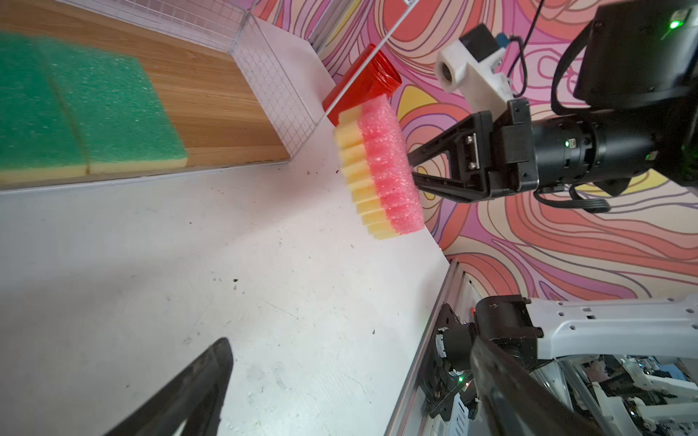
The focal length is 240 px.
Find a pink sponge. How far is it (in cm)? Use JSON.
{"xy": [376, 170], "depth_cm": 17.4}
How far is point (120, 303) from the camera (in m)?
0.177
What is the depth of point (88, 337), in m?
0.160
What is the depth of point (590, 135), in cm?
19.5
